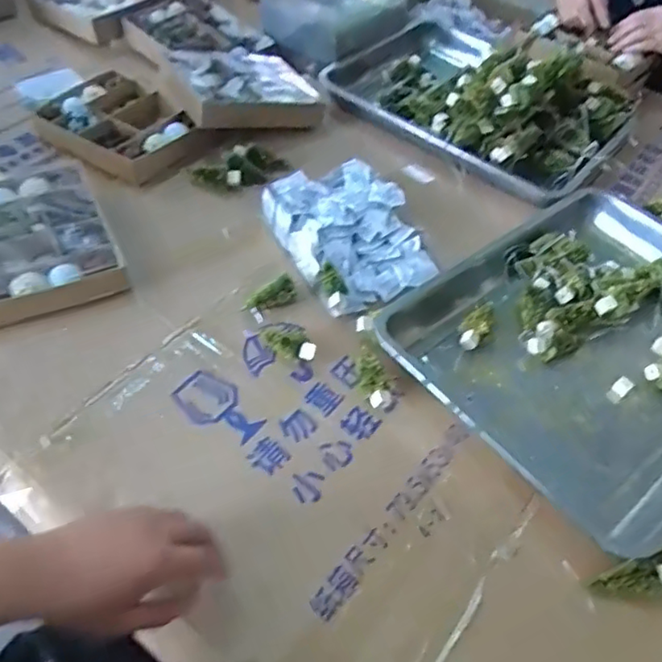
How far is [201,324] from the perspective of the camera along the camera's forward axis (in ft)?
2.33

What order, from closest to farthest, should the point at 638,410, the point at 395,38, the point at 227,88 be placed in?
the point at 638,410, the point at 227,88, the point at 395,38

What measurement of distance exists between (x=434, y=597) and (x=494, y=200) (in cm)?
57.3

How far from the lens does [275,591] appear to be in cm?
53.0

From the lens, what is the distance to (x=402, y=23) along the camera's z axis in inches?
43.32

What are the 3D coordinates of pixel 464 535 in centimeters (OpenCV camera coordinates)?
(12.4, 19.0, 57.4)

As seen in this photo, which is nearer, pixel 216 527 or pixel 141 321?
pixel 216 527

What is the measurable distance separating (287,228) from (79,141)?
0.34 metres

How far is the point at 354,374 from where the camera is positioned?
685mm

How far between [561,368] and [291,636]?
0.42 m

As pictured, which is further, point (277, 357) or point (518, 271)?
point (518, 271)

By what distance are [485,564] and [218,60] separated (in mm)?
879

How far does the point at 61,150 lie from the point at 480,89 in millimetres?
604

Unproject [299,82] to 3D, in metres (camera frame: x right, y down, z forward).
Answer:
(-0.052, -0.414, 1.027)

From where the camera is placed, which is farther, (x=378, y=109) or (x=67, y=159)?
(x=378, y=109)

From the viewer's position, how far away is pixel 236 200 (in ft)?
2.81

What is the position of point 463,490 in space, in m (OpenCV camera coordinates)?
(0.130, 0.157, 0.605)

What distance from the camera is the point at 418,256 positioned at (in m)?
0.78

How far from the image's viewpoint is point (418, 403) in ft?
2.18

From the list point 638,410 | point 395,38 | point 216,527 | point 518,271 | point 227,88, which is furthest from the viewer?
point 395,38

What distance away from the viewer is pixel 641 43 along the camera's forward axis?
3.410 ft

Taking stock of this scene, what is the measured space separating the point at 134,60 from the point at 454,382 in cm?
76.8

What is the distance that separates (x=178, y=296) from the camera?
75.4cm
